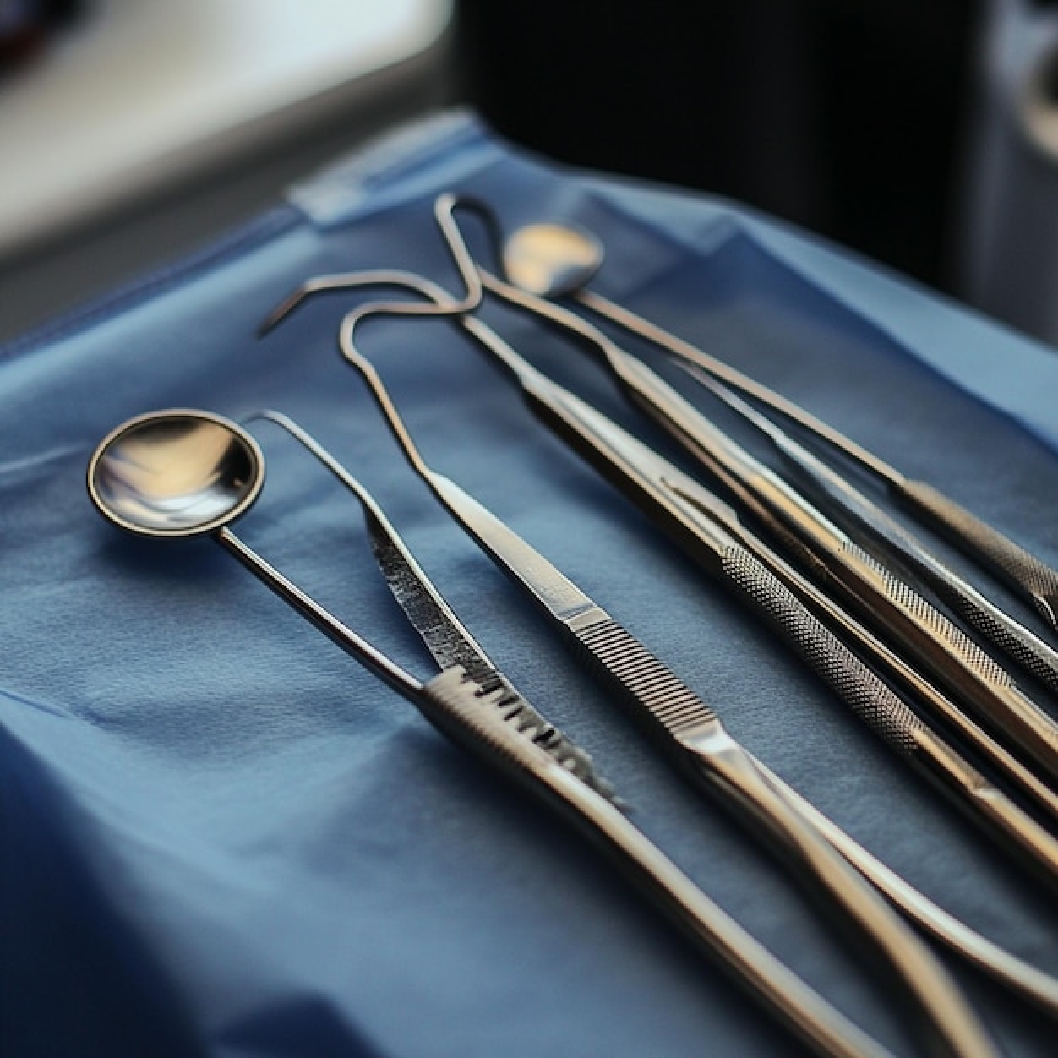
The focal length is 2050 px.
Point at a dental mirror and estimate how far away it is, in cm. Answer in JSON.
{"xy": [174, 474], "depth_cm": 27.0}
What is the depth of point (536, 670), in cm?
24.6
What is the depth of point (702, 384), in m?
0.289
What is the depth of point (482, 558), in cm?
26.3
